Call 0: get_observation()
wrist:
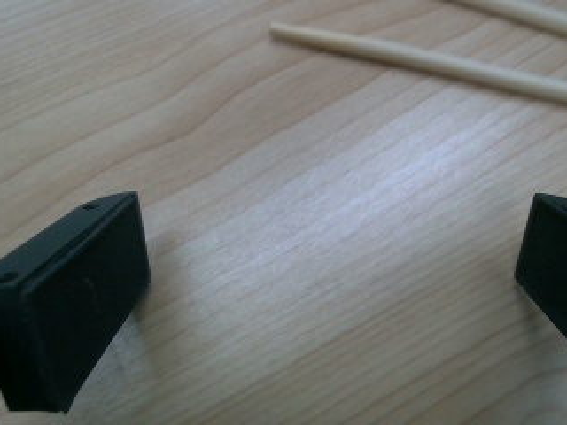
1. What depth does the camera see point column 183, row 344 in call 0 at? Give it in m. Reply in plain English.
I'd say 0.096m.
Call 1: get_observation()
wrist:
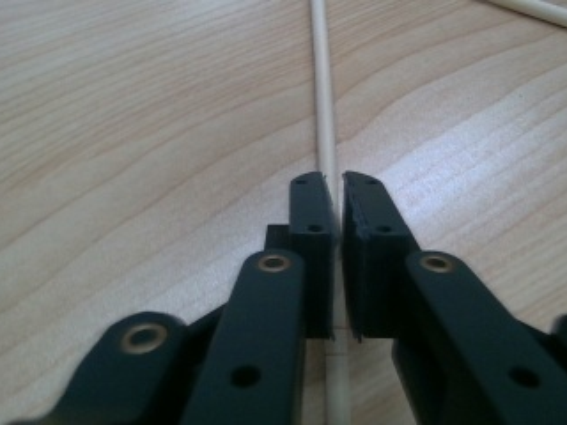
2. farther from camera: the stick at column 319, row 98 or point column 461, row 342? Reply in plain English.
The stick at column 319, row 98 is deeper.
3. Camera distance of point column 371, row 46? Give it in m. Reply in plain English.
Around 0.143m.
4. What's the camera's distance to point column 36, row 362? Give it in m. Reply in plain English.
Approximately 0.105m.
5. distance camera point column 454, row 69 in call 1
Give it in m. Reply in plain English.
About 0.137m from the camera.
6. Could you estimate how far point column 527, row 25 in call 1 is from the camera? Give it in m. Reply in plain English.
Approximately 0.145m.
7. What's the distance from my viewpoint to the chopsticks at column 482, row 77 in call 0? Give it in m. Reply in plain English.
It's 0.120m away.
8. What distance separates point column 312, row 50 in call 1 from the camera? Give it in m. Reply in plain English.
That's 0.143m.
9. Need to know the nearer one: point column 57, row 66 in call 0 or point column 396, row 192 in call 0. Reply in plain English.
It looks like point column 396, row 192 in call 0 is nearer.
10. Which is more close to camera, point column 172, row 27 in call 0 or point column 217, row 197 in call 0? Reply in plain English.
That's point column 217, row 197 in call 0.
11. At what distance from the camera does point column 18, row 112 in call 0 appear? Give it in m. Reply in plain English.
0.122m, roughly.
